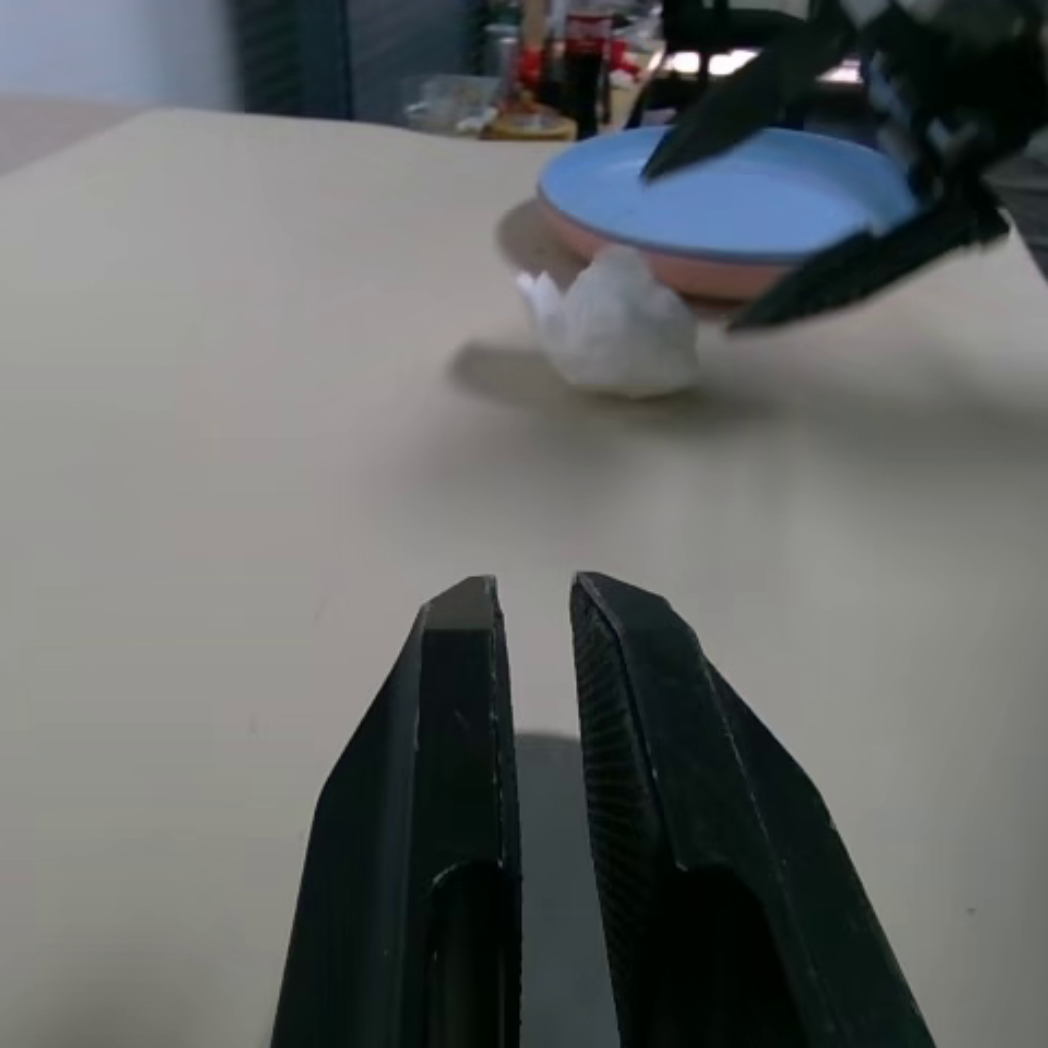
Q1. Is the crumpled white wad's width bigger than 2 cm? True or false?
A1. True.

Q2. Estimate depth: the crumpled white wad. Answer in cm.
A2. 29.4

